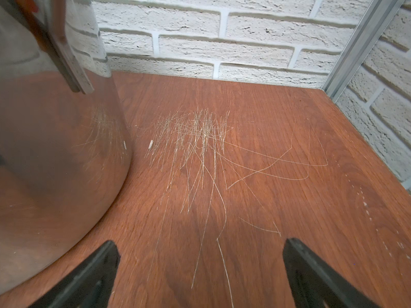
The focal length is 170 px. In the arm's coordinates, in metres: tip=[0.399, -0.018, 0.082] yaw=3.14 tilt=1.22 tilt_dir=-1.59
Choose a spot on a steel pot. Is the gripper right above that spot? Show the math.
Steel pot: at (31, 147)
Where the gripper would land: (200, 276)
Gap right in the image ≈ -0.100 m
Gap up in the image ≈ 0.039 m
Image right, in the arm's axes = (cos(yaw), sin(yaw)) = (cos(3.14), sin(3.14)) = (-1.000, 0.002)
Image up, in the arm's axes = (-sin(yaw), cos(yaw)) = (-0.002, -1.000)
Move = gap right · image right + gap up · image up = -0.100 · (-1.000, 0.002) + 0.039 · (-0.002, -1.000) = (0.100, -0.039) m
New position = tip + move = (0.399, -0.018) + (0.100, -0.039) = (0.499, -0.057) m
Distance to move = √(0.100² + (-0.039)²) = 0.107 m
Lined up (within 0.02 m)? 0.107 ≥ 0.02, so no
